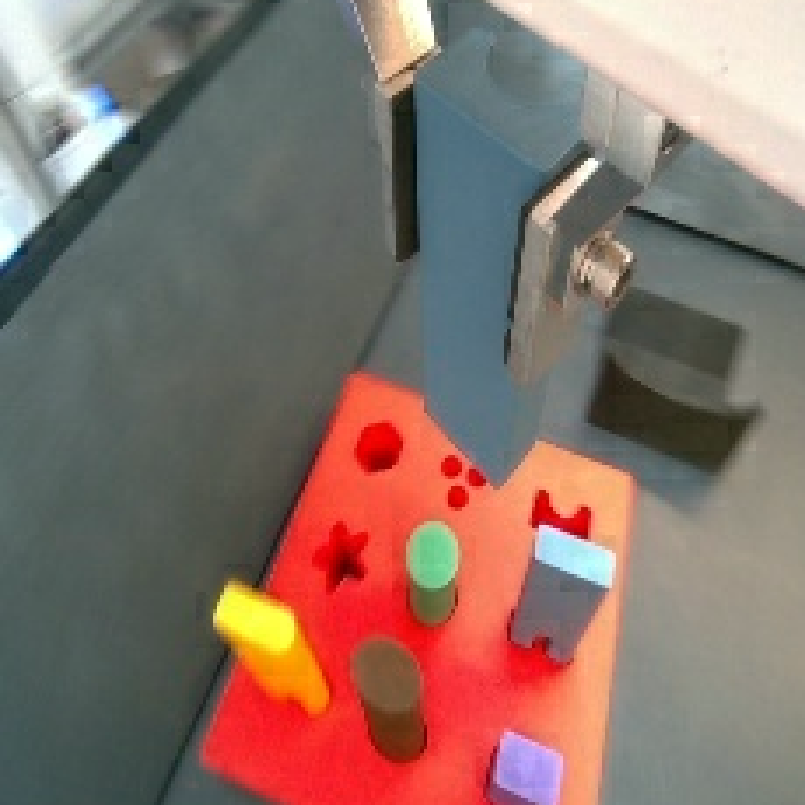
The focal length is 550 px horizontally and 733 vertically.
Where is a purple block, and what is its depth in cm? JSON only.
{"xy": [526, 775], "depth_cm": 27.6}
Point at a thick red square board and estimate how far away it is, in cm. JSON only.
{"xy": [477, 687], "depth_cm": 34.3}
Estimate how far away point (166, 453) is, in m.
0.38
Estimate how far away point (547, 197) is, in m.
0.12
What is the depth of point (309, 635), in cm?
35.6
